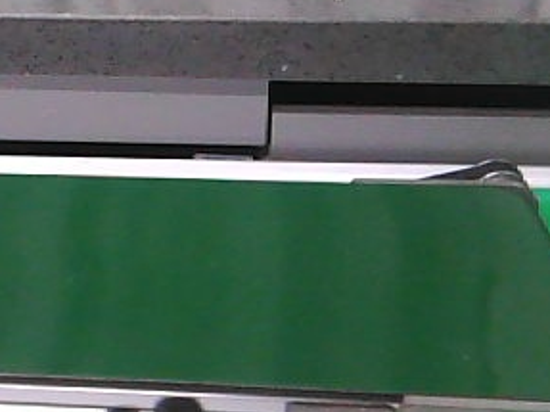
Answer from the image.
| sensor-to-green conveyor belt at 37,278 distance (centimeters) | 34 |
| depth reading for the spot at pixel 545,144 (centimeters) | 63 |
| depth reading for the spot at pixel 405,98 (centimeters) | 62 |
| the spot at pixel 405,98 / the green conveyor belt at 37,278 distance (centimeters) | 34 |
